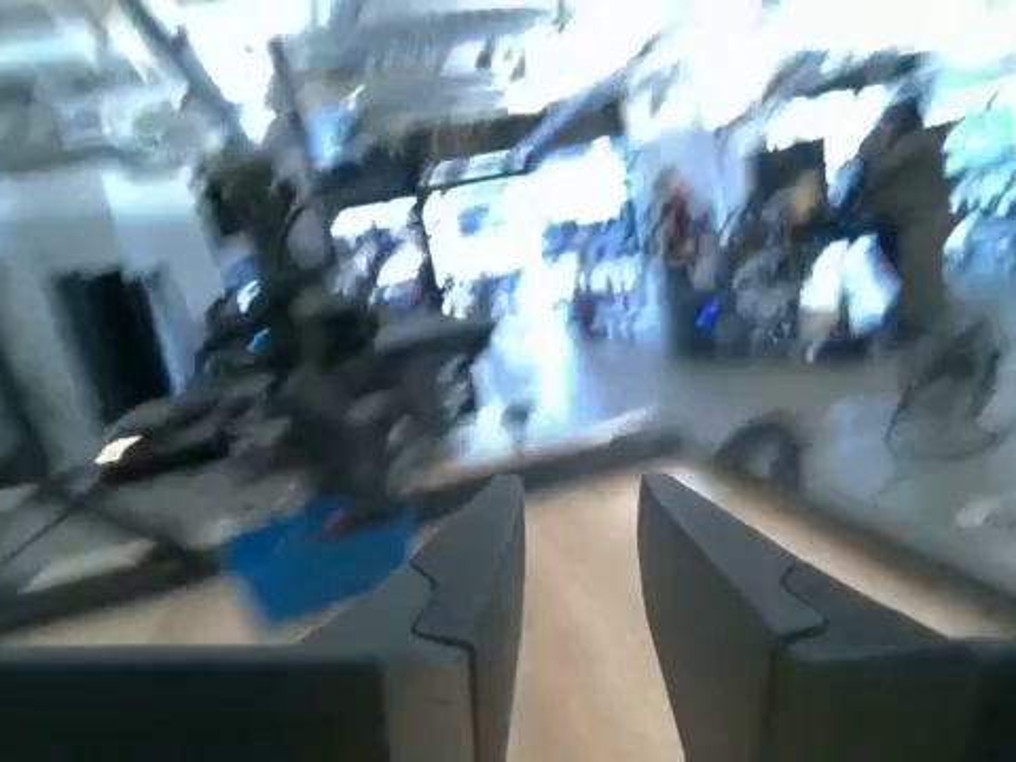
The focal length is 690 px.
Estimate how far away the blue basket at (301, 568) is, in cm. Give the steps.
Real size ≈ 13.7 cm
Edge pixels: (249, 588), (411, 511)
Size in pixels = √((411 − 249)² + (588 − 511)²) = 179 px
Depth = focal length × real size ÷ size in pixels = 690 × 13.7 ÷ 179 = 52.8 cm
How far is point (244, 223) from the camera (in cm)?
62.9
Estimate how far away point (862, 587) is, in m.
0.453
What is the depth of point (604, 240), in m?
4.961
